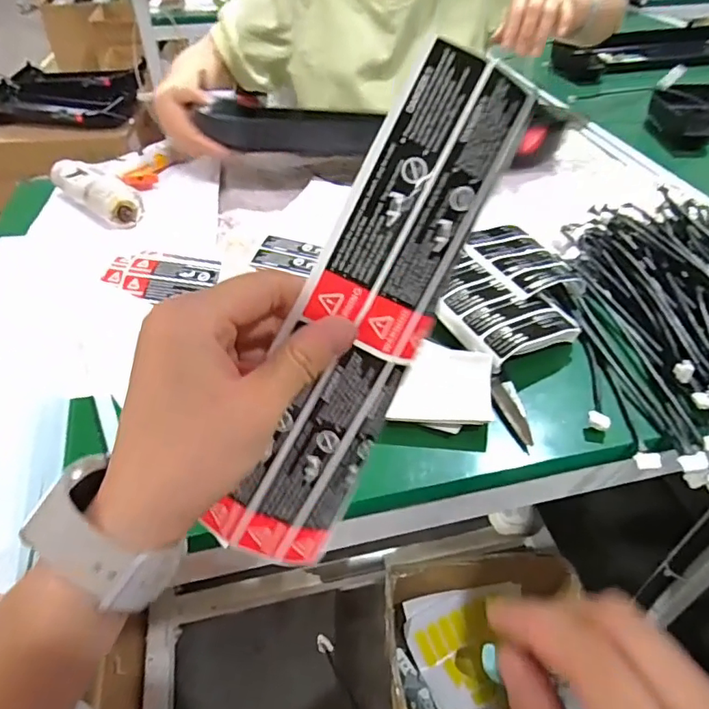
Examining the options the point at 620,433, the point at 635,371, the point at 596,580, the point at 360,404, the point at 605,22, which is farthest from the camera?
the point at 596,580

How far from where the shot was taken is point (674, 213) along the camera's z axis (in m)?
0.532

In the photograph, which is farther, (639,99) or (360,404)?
(639,99)

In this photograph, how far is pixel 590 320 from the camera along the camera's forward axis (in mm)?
475

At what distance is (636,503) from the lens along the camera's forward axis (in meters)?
1.115

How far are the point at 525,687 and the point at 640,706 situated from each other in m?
0.043

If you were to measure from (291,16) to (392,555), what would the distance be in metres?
0.977

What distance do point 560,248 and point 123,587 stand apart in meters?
0.508

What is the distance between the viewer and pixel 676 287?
18.17 inches

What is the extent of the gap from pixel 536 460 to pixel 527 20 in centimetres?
51.5

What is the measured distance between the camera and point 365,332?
22.5 cm

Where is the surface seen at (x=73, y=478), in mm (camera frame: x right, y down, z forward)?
(-109, 48, 204)

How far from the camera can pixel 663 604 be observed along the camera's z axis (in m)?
0.724

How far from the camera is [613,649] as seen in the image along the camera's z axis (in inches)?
6.94

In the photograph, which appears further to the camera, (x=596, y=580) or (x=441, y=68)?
(x=596, y=580)

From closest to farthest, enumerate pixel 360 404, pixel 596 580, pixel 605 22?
pixel 360 404, pixel 605 22, pixel 596 580

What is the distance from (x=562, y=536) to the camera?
1.207 meters

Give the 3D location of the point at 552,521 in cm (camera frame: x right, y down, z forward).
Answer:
(46.3, 39.1, 122.9)

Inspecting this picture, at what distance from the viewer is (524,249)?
50.6 cm

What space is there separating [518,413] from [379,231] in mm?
233

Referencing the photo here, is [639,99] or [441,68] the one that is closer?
[441,68]

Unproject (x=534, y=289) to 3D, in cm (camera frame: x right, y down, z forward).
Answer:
(15.6, -5.6, 45.4)

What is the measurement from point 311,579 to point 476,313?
0.783 metres
